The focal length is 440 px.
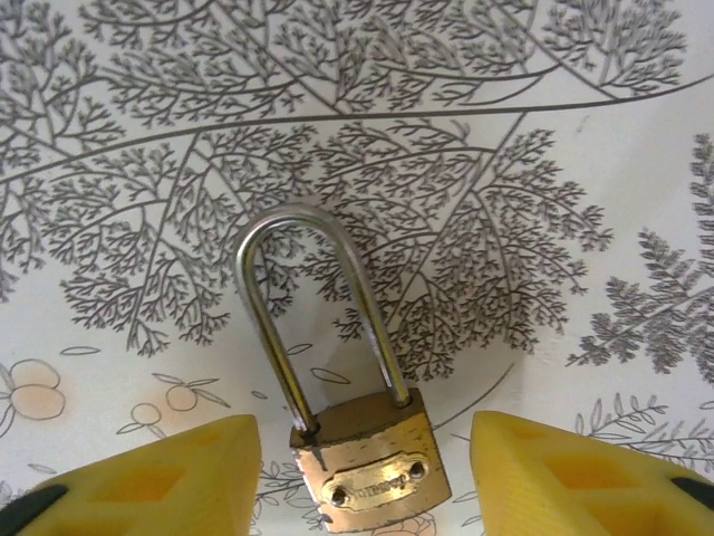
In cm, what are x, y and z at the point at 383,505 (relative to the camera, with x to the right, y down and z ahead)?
(0.5, 5.2, 9.5)

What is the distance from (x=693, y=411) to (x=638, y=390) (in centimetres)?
1.7

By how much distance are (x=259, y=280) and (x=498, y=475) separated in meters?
0.058

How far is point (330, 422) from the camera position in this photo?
0.094m

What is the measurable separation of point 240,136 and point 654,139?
0.268ft

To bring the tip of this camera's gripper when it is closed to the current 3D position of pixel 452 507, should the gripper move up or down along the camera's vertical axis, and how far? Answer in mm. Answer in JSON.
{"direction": "down", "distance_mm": 26}

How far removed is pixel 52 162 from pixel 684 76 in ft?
0.397

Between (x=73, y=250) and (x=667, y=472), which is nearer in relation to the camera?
(x=667, y=472)

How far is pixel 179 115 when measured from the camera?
3.11 inches

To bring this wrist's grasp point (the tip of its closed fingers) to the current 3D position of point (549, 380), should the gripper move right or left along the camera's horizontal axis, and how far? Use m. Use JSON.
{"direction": "right", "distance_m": 0.043}

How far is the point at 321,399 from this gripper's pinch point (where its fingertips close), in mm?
13

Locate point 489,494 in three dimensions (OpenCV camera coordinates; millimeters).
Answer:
(25, 43, 83)

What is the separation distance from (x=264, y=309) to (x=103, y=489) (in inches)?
1.53

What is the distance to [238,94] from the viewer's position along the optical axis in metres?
0.079

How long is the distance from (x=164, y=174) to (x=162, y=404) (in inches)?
2.00

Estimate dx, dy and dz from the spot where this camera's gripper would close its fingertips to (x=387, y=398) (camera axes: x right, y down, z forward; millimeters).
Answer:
(5, -7, 2)

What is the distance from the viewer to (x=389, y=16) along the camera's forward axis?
0.077 metres

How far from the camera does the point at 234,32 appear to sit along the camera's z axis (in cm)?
7.6

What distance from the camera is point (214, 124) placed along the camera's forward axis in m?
0.080

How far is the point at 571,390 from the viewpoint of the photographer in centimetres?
10.3

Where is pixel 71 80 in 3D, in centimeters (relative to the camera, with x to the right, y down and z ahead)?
(-5.1, -3.3, 7.6)

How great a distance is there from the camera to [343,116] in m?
0.081

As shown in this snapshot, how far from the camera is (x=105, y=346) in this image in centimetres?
9.1

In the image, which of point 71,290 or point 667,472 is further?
point 71,290
